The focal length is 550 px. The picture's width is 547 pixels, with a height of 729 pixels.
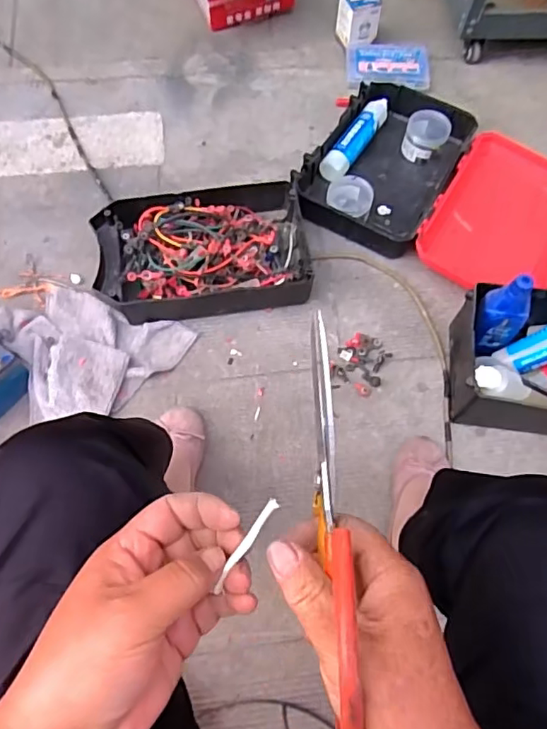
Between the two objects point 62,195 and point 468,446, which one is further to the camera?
point 62,195

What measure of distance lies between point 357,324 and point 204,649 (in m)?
0.555

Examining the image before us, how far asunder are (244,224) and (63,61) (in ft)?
2.043

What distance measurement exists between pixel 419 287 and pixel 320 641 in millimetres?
821

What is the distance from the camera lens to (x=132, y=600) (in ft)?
0.844

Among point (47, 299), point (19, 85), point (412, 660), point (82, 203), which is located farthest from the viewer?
point (19, 85)

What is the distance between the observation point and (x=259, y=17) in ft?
4.266

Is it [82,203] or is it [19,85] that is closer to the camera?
[82,203]

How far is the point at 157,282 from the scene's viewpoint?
3.022 ft

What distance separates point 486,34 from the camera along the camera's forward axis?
1234 mm

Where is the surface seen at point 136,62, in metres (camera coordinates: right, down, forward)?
(-0.302, -0.668, 1.227)

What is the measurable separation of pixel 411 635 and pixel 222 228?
82.3 cm

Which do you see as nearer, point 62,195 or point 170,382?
point 170,382

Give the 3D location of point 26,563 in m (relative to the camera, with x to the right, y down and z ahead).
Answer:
(-0.155, 0.125, 0.348)

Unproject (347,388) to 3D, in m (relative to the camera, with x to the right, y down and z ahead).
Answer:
(0.122, 0.039, 0.913)

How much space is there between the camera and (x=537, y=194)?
3.553 ft

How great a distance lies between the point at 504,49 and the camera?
1.272 m

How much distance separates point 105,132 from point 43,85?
7.68 inches

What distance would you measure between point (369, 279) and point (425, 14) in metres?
0.856

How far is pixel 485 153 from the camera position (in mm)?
1108

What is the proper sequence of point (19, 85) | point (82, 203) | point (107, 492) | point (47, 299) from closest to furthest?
1. point (107, 492)
2. point (47, 299)
3. point (82, 203)
4. point (19, 85)

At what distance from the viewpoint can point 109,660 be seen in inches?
9.44

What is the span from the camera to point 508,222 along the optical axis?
104.3cm
